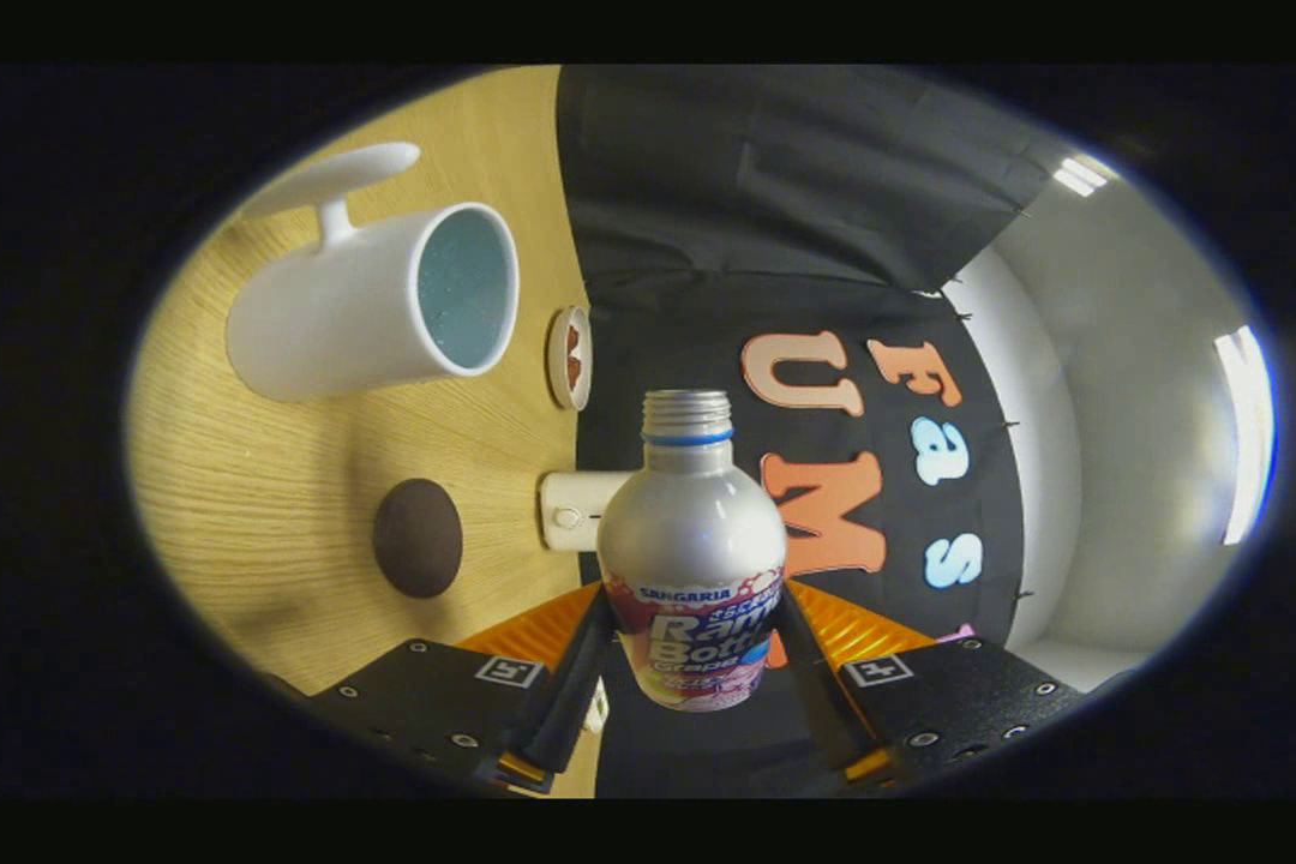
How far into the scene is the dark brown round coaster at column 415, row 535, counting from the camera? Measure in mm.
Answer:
198 mm
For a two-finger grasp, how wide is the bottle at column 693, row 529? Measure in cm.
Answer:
5.8 cm
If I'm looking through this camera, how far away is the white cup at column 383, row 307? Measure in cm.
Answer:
5.1 cm
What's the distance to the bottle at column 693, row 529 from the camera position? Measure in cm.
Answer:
10.5 cm
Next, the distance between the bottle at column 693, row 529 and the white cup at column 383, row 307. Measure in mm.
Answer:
95 mm
